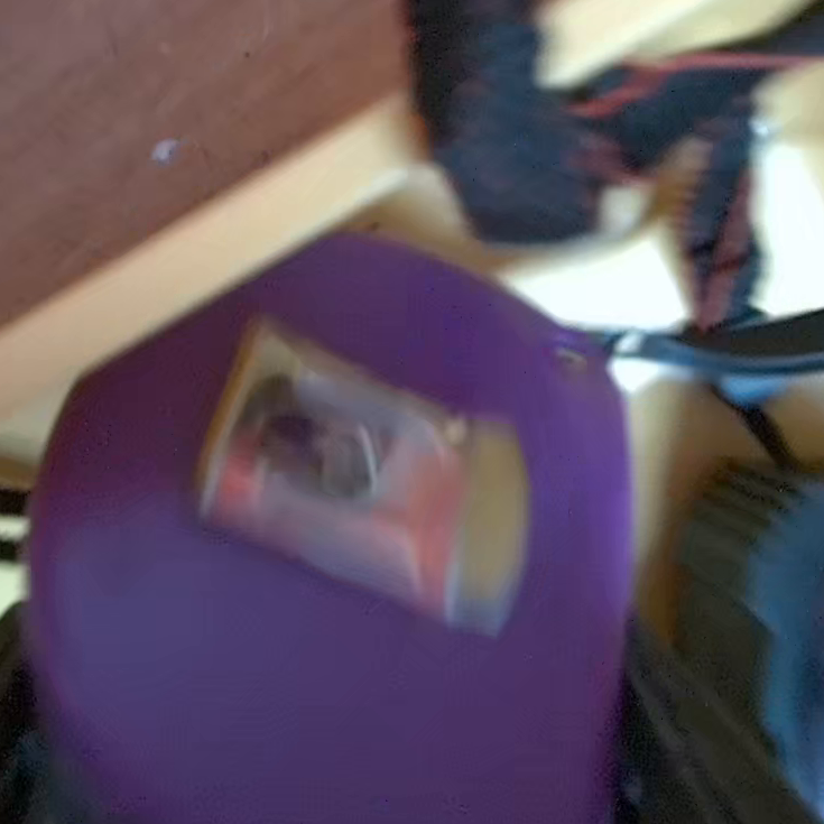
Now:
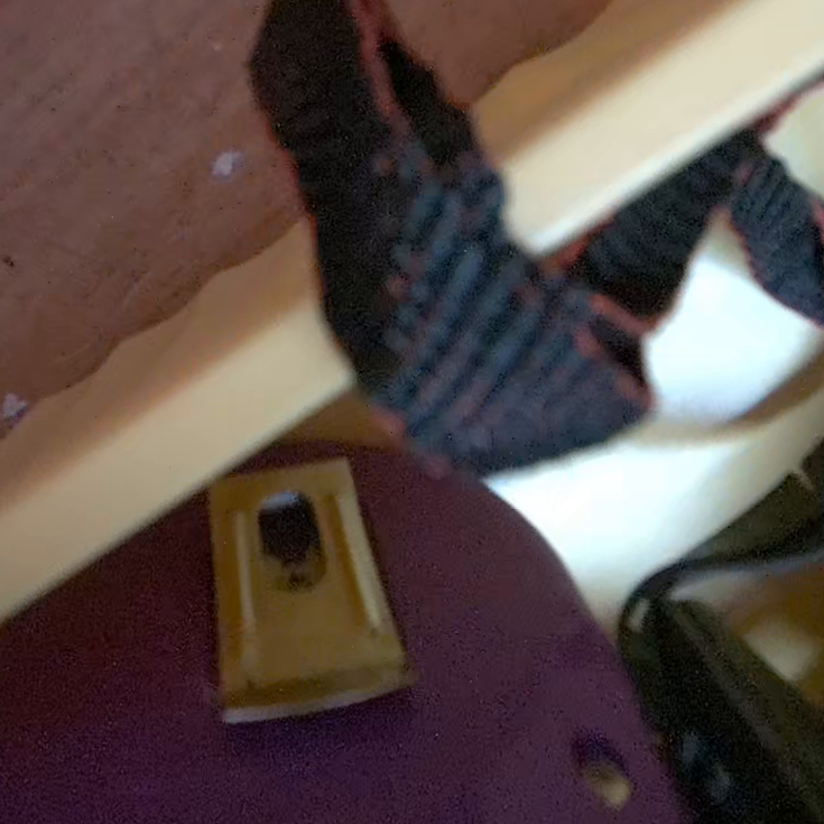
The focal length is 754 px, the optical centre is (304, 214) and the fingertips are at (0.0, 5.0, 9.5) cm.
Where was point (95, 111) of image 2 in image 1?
[51, 93]
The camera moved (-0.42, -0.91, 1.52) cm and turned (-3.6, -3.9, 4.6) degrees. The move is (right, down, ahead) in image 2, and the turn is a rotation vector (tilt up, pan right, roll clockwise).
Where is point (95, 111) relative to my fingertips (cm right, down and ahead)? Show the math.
Same point in image 1: (51, 93)
Lens distortion: small
With the camera's turn undone = (51, 93) rotated by (3.6, 3.9, -4.6) degrees = (94, 65)
Disparity in y = 65 - 111 = -46 px
Pixels from centre = 65 - 214 = -149 px
Depth = (focal length * move down - pixels from centre * move ahead) / disparity = (754 * (-0.91) - (-149) * 1.52) / (-46) = (-686.14 - (-226.48)) / (-46) = -459.66 / (-46) = 10.0 cm
Right of the camera = (x - centre x) * depth / focal length = (95 - 304) * 10.0 / 754 = -2.8 cm
Down from the camera = (y - centre y) * depth / focal length = (111 - 214) * 10.0 / 754 = -1.4 cm
Offset = (right, down, depth) - fingertips = (-2.8, -1.4, 10.0) - (0.0, 5.0, 9.5) = (-2.8, -6.4, 0.5) cm
Would the fingertips close on that exact spot? no
